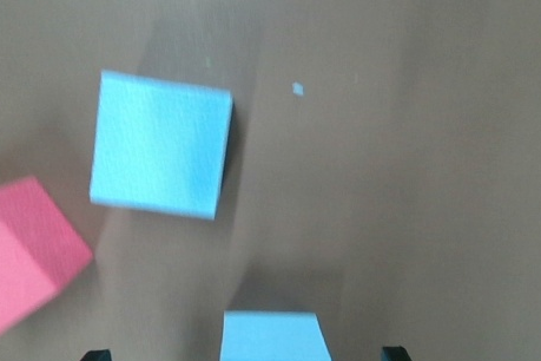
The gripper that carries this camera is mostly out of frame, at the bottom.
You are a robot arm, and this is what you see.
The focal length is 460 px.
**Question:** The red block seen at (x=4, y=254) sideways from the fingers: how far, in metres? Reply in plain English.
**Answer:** The horizontal offset in the image from the tool tip to the red block seen at (x=4, y=254) is 0.119 metres left.

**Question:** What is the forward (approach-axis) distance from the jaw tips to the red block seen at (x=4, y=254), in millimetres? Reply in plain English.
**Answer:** Counting only the direction the gripper points, the red block seen at (x=4, y=254) is ahead of the jaw tips by 55 millimetres.

